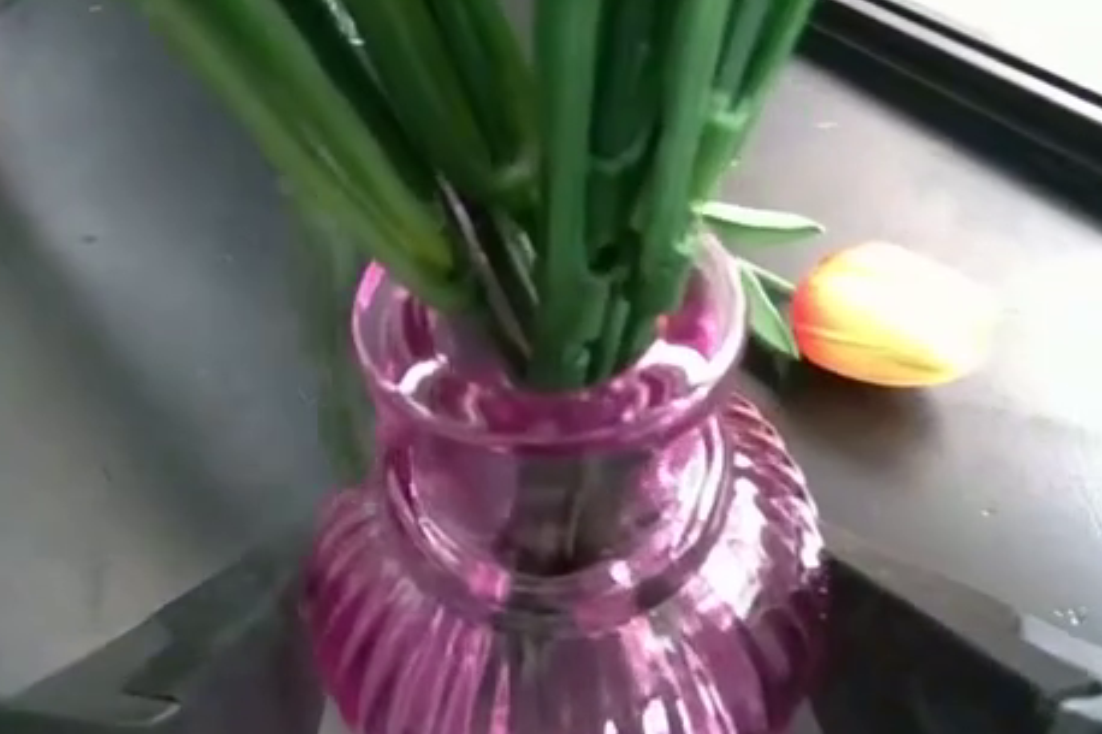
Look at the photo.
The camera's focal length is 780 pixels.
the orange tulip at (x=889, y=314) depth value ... 7.5 inches
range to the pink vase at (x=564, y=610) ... 3.0 inches
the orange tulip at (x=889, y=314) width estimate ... 1.9 inches
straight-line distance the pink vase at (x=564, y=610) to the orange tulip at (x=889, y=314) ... 5.9 inches
